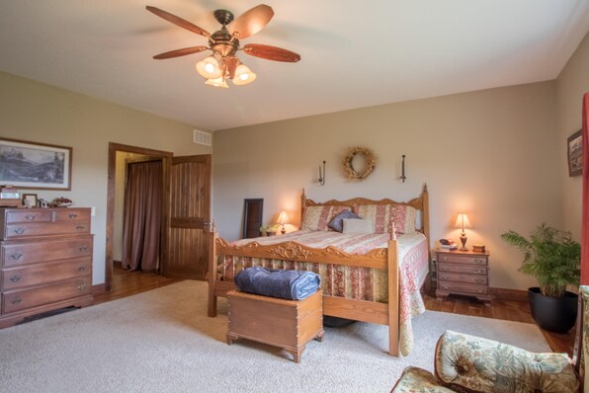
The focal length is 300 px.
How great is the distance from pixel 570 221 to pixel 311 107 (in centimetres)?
353

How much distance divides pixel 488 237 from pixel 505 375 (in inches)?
126

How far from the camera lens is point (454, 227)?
4017 millimetres

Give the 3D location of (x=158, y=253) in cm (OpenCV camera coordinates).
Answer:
(-249, 104, 557)

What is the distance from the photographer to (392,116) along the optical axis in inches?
176

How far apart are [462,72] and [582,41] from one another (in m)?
1.00

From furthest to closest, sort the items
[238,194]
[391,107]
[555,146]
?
[238,194] → [391,107] → [555,146]

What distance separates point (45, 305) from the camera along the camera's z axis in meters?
3.25

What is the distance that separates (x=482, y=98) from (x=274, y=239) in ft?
10.8

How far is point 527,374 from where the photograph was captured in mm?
1109

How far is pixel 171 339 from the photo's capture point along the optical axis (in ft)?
8.82

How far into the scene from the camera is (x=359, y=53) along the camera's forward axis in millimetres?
2946

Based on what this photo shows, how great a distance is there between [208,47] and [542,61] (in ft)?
11.1

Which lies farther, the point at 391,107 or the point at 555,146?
the point at 391,107

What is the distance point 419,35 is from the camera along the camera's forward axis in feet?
8.57

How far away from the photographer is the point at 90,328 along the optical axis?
9.66ft

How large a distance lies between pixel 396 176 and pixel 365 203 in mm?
616

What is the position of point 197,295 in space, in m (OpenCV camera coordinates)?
(-1.28, 1.31, 3.98)

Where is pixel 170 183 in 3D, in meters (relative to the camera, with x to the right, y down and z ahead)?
(-2.12, -0.23, 5.20)

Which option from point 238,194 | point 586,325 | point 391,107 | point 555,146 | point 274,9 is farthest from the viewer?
point 238,194

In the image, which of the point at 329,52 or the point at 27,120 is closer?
the point at 329,52

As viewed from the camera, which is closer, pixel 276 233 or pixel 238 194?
pixel 276 233

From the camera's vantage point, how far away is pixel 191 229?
16.3 feet
